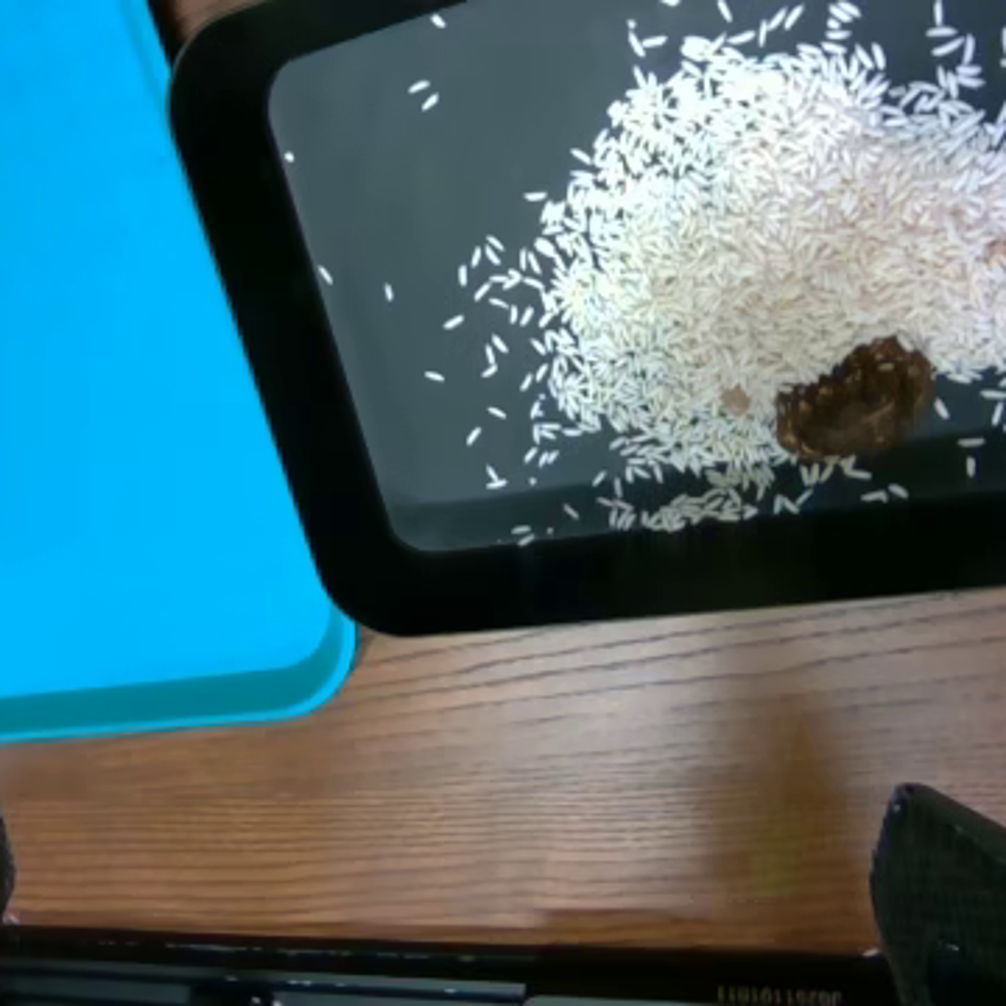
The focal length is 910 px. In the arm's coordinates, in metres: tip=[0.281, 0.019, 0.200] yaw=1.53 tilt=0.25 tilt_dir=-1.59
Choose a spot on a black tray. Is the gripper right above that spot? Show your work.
Black tray: at (392, 498)
Going straight down, the gripper lands at: (605, 340)
Error right in the image ≈ -0.069 m
Error up in the image ≈ -0.062 m
Image right, in the arm's axes = (cos(yaw), sin(yaw)) = (cos(1.53), sin(1.53)) = (0.041, 0.999)
Image up, in the arm's axes = (-sin(yaw), cos(yaw)) = (-0.999, 0.041)
Move = error right × image right + error up × image up = -0.069 × (0.041, 0.999) + (-0.062) × (-0.999, 0.041) = (0.059, -0.071) m
New position = tip + move = (0.281, 0.019) + (0.059, -0.071) = (0.340, -0.052) m
Distance to move = √(0.059² + (-0.071)²) = 0.092 m
Lined up (within 0.02 m)? 0.092 ≥ 0.02, so no
